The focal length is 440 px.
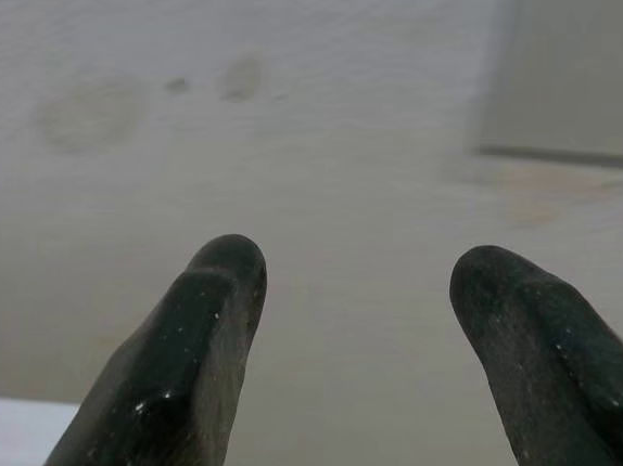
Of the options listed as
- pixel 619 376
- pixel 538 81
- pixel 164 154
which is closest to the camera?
pixel 619 376

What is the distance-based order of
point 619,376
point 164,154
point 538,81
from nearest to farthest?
1. point 619,376
2. point 538,81
3. point 164,154

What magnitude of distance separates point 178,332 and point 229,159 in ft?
0.748

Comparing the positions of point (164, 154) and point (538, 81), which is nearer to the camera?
point (538, 81)

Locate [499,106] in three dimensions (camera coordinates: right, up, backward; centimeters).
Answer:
(10.8, 7.2, -24.7)

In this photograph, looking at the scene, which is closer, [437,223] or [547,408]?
[547,408]

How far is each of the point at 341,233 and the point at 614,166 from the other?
0.173 meters

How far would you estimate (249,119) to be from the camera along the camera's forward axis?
26.8 centimetres

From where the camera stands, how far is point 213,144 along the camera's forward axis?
0.913 feet

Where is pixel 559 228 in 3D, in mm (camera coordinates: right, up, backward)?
(161, 3, -280)

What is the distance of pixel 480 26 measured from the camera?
9.05 inches

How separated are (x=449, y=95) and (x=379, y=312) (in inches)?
6.29

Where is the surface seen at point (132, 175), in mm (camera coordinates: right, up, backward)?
(-118, 38, -294)

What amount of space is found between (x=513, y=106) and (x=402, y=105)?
2.50 inches

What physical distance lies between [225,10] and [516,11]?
0.511 feet

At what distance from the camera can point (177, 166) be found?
28.8 cm

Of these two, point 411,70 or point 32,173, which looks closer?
point 411,70

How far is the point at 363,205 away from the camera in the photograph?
0.287 metres

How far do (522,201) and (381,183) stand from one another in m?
0.090

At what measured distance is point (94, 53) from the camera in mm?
260

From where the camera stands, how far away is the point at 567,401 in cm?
6.0

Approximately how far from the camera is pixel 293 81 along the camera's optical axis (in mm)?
255

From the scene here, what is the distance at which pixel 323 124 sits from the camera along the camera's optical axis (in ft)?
0.868
